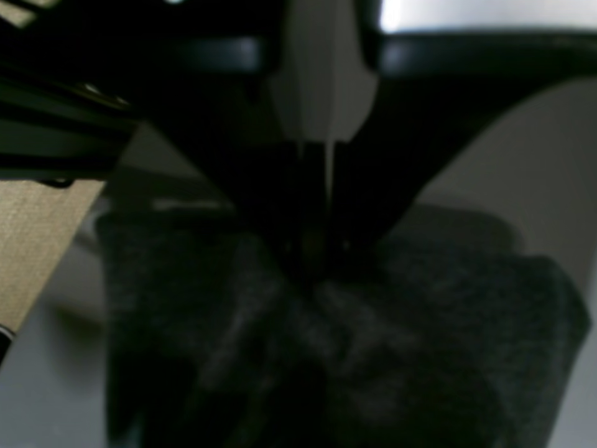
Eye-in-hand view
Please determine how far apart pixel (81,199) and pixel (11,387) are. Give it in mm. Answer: Approximately 787 mm
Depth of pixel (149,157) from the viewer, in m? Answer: Approximately 0.119 m
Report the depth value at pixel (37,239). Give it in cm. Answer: Approximately 80.3 cm
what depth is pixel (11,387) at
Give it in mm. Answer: Approximately 121 mm
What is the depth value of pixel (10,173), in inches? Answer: Approximately 7.3 in
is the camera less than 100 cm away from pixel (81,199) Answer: Yep
